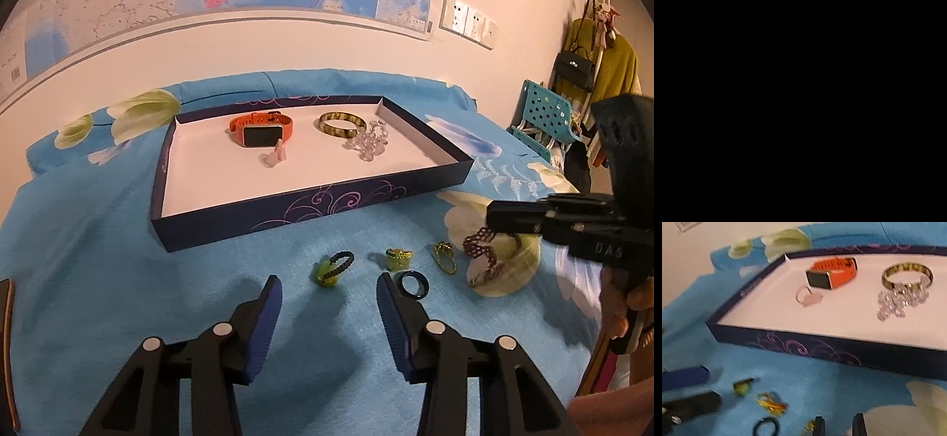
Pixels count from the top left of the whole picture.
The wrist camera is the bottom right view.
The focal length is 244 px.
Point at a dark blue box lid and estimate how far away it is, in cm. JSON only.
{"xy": [848, 351], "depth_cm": 19.0}
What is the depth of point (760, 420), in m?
0.186
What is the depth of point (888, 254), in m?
0.298
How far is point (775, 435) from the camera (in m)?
0.173
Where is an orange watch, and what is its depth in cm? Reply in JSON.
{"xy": [834, 276], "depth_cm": 28.3}
